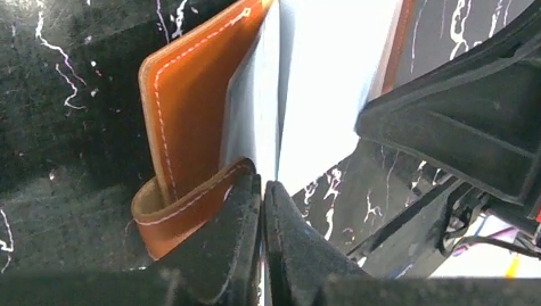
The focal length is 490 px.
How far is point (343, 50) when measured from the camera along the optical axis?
20.1 centimetres

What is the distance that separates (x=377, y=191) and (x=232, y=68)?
191 mm

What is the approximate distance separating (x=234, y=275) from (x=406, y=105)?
0.163m

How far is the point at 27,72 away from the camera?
0.130 meters

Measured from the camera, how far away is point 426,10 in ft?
0.862

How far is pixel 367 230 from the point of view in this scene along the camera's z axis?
0.352m

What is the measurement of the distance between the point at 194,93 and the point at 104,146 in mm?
34

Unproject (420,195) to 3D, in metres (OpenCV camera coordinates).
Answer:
(0.120, 0.033, 0.397)

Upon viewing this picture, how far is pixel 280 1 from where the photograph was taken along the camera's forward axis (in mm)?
173

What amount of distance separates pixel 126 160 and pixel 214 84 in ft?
0.131

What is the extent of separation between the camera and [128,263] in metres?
0.193

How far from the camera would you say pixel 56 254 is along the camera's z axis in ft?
0.545

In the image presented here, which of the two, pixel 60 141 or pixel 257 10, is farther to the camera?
pixel 257 10

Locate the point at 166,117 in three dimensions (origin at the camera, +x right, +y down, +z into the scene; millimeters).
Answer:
(-33, -11, 155)

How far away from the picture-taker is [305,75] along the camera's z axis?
19.2 centimetres

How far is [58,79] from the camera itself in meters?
0.137

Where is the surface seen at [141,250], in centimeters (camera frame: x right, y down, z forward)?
(-5.1, 3.8, 19.5)

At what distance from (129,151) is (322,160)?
9.8 cm

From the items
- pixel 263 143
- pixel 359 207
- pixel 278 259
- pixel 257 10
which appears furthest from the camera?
pixel 359 207

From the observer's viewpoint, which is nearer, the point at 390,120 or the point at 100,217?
the point at 100,217

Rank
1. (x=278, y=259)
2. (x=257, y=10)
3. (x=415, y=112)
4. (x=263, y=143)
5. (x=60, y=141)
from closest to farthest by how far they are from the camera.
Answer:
1. (x=278, y=259)
2. (x=60, y=141)
3. (x=257, y=10)
4. (x=263, y=143)
5. (x=415, y=112)

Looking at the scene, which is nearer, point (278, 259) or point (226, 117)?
point (278, 259)
